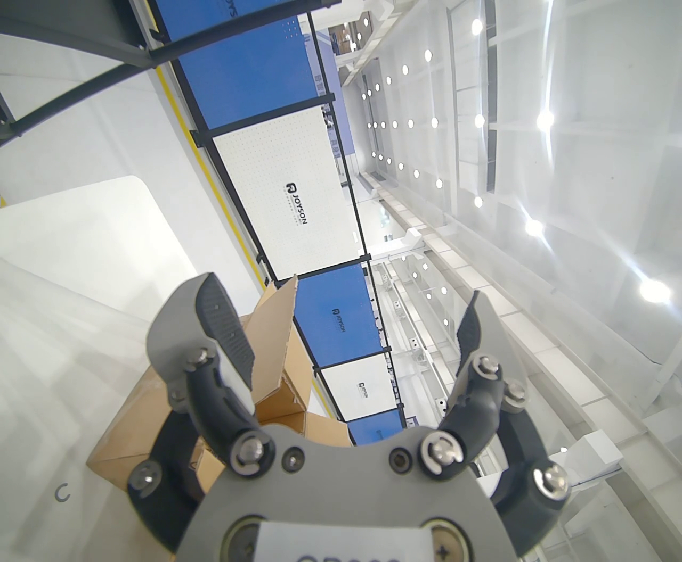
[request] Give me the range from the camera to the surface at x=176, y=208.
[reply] About 63.2 in.
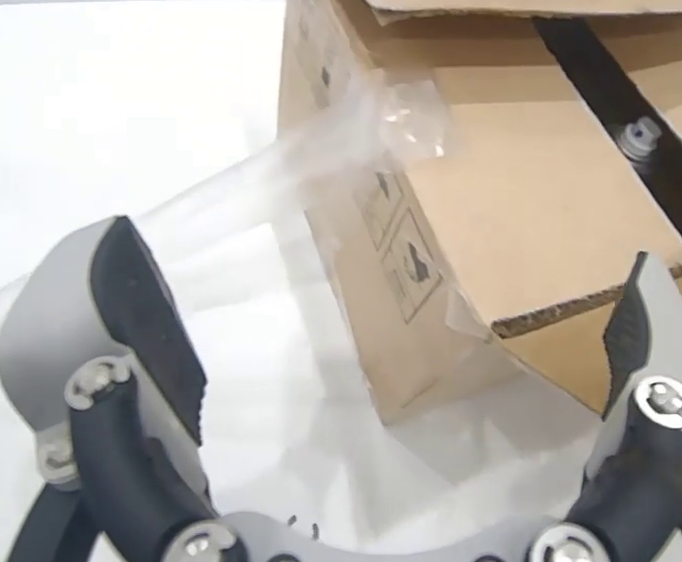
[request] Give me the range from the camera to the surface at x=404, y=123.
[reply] About 7.6 in.
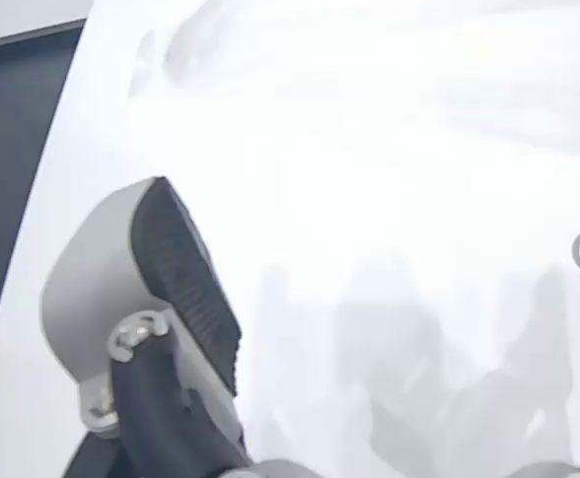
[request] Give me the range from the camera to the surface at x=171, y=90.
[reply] About 11.0 in.
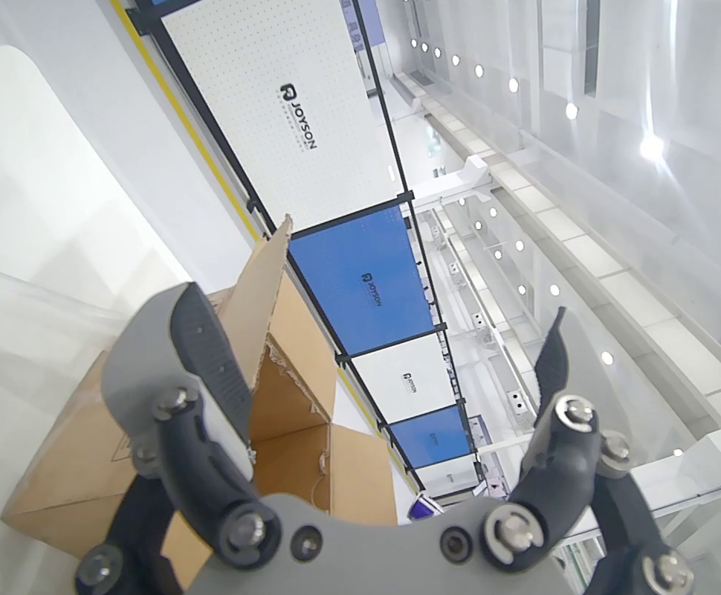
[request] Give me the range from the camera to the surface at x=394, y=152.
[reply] About 94.2 in.
